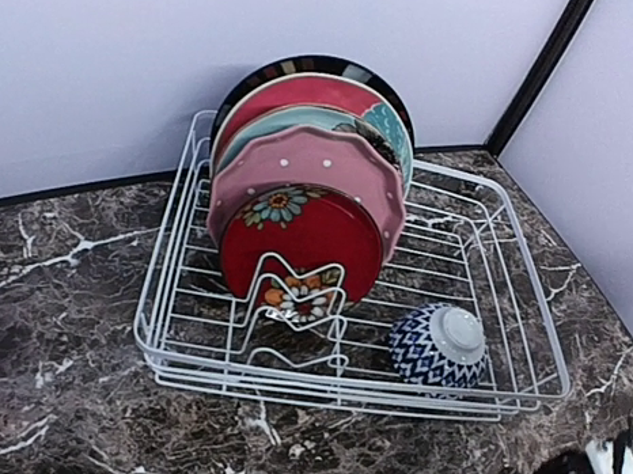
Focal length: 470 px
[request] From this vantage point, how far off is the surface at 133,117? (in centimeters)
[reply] 52.4 centimeters
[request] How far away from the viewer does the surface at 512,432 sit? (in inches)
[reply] 18.9 inches
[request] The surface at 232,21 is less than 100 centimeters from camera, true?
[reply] yes
